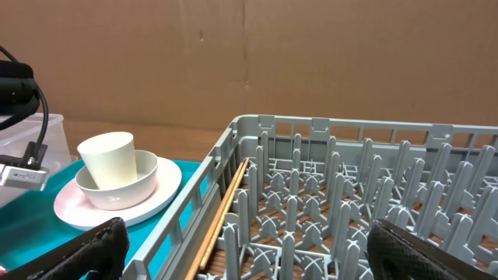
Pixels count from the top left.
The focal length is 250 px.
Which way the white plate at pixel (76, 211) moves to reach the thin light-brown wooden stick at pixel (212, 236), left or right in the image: right.
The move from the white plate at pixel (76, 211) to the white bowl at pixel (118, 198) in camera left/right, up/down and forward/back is 6.7 centimetres to the right, 2.1 centimetres up and 0.9 centimetres back.
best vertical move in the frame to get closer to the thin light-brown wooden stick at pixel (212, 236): down
